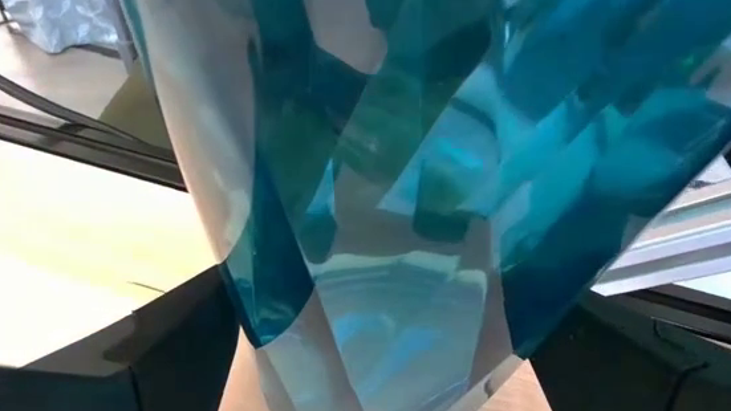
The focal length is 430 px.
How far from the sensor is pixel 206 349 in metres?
0.079

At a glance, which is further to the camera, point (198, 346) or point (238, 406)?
point (238, 406)

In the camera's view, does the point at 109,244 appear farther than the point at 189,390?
Yes

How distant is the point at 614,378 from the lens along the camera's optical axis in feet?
0.237

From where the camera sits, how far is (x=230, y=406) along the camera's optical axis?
12.3 cm

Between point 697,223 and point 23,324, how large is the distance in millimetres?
223

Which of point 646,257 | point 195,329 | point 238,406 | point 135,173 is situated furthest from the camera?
point 135,173

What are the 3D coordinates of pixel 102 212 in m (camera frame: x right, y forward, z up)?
(-0.111, 0.176, -0.003)

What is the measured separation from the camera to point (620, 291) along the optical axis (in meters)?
0.148

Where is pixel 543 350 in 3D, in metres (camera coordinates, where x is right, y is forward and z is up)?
(0.037, 0.091, -0.030)

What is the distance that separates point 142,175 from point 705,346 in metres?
0.205

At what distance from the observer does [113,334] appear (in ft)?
0.213

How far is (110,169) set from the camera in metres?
0.198

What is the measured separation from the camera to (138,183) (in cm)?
19.1

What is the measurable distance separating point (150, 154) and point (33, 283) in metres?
0.082

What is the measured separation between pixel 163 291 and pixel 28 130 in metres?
0.132

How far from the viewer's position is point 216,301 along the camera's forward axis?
8.4 cm

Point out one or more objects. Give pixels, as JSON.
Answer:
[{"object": "cup", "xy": [425, 179]}]
